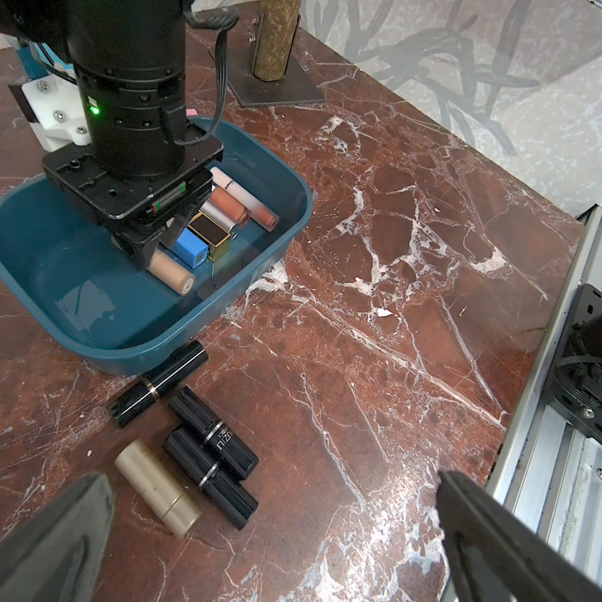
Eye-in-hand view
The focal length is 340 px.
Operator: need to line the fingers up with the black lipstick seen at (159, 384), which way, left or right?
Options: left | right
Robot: left
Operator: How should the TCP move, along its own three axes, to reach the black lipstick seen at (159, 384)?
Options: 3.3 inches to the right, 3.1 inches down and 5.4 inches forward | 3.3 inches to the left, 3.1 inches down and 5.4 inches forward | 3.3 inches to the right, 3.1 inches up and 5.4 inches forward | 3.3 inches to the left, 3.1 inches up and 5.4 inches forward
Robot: 3.3 inches to the left, 3.1 inches down and 5.4 inches forward
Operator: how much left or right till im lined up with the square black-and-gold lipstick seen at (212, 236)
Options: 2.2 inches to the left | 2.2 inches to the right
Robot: 2.2 inches to the left
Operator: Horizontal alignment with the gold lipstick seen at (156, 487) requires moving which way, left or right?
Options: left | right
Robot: left
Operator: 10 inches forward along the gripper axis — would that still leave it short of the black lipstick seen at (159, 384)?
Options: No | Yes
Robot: No
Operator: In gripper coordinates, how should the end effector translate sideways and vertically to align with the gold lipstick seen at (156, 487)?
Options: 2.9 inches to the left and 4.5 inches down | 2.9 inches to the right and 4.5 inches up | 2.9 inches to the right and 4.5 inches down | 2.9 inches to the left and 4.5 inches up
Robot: 2.9 inches to the left and 4.5 inches down
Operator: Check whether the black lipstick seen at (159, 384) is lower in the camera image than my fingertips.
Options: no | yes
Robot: no
